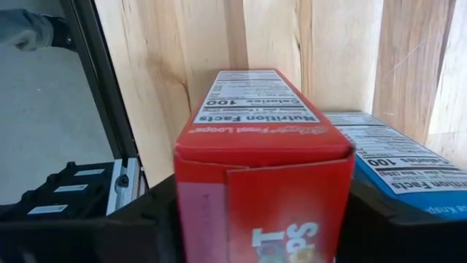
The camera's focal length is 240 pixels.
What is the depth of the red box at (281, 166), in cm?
5.5
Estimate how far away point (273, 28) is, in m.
0.156
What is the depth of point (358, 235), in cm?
7.0
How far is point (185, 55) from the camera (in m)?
0.163
